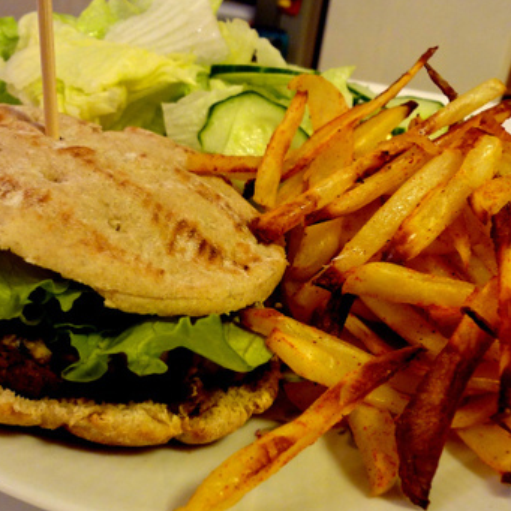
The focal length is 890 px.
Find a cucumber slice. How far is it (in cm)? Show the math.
Location: (243, 125)
Edge pixels: (198, 134), (301, 129)
Size in pixels = sqrt((301 - 198)**2 + (134 - 129)**2) = 103 px
Real size ~ 4.2 cm
Depth = focal length * real size / size in pixels = 890 * 4.2 / 103 = 36.3 cm
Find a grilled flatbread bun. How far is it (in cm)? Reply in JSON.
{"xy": [54, 201], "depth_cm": 21.2}
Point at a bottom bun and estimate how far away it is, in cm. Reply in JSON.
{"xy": [50, 411], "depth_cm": 20.3}
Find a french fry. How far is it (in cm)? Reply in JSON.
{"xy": [262, 462], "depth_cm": 18.6}
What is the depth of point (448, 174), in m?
0.241
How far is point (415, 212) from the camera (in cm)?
23.0
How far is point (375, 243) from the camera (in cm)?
23.5
